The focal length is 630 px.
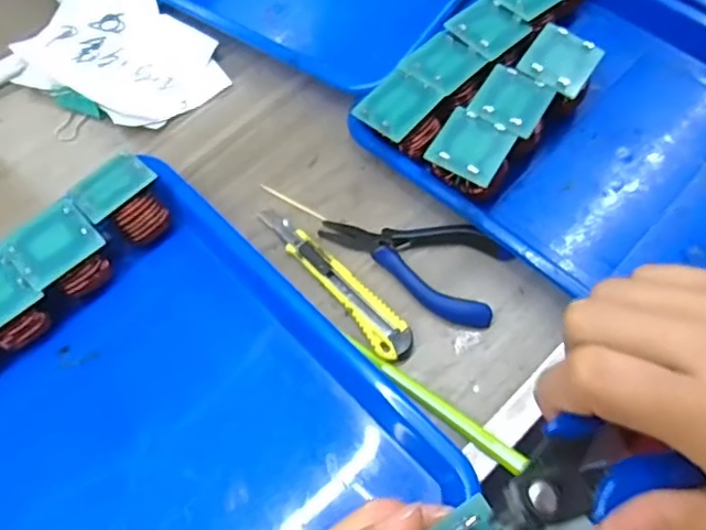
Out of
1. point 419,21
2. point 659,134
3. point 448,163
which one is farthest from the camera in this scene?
point 419,21

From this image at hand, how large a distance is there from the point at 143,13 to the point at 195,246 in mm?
216

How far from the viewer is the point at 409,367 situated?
1.265 feet

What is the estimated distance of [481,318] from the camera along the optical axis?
39.1 centimetres

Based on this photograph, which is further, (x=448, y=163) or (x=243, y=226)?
(x=243, y=226)

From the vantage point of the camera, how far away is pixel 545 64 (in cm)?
41.9

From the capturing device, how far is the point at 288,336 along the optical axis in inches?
15.96

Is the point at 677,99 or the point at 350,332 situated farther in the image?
the point at 677,99

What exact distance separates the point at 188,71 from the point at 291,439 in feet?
0.99

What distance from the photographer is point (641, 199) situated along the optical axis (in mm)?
409

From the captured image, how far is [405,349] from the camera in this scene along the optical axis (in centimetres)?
38.3

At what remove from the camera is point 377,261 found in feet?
1.34

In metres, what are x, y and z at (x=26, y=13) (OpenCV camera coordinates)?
(-0.296, -0.233, 0.608)

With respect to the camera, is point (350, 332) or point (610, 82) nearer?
point (350, 332)

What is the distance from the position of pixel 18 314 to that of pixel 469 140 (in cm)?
29.3

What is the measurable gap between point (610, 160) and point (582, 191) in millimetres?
33

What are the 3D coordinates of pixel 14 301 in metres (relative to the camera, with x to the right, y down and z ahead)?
(-0.196, 0.021, 0.394)

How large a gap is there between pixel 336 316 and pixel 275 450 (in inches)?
3.45

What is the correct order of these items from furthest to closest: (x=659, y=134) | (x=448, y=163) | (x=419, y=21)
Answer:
(x=419, y=21) → (x=659, y=134) → (x=448, y=163)

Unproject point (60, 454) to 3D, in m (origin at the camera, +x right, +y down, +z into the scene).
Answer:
(-0.172, 0.113, 0.399)

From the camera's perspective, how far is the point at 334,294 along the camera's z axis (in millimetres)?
408

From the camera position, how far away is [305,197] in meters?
0.45

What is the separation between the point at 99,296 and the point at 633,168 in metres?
0.38
